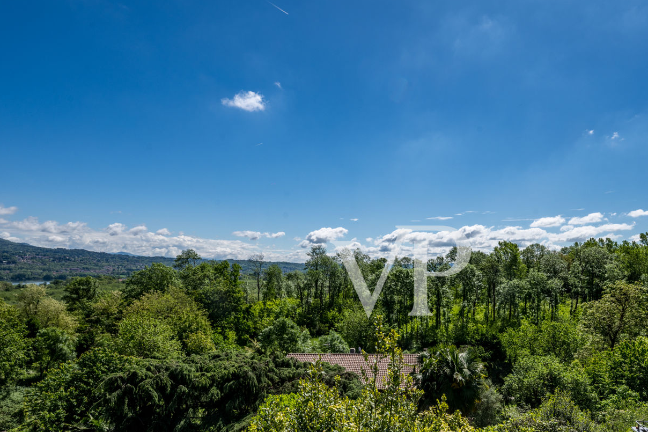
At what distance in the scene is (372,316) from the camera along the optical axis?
127ft

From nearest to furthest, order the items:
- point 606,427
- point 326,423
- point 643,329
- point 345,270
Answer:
point 326,423, point 606,427, point 643,329, point 345,270

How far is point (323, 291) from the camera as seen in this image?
172 feet

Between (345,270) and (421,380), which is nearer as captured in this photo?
(421,380)

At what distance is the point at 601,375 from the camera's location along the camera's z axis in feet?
61.6

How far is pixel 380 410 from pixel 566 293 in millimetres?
51391

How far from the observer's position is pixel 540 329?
29.0m

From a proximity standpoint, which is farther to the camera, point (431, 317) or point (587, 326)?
point (431, 317)

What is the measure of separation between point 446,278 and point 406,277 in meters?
5.32

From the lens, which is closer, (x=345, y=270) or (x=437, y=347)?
(x=437, y=347)

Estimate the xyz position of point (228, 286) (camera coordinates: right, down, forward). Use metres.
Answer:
(-11.32, 9.55, 50.60)

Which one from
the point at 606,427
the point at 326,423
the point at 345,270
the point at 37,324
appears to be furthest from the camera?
the point at 345,270

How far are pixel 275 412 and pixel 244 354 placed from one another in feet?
40.1

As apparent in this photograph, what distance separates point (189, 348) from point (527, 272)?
39.3 m

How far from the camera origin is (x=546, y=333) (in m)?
26.2

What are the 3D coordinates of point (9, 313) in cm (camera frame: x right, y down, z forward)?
(-2736, 956, 3975)

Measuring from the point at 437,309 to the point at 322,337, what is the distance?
13364 mm

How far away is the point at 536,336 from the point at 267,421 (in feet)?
92.7

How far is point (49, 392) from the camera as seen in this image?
875 inches

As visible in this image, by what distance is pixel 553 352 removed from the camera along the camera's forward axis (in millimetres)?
25210

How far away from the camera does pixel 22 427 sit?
2109 cm

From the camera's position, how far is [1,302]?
1625 inches

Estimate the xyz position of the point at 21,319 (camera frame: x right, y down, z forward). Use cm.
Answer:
(-2606, 995, 3899)
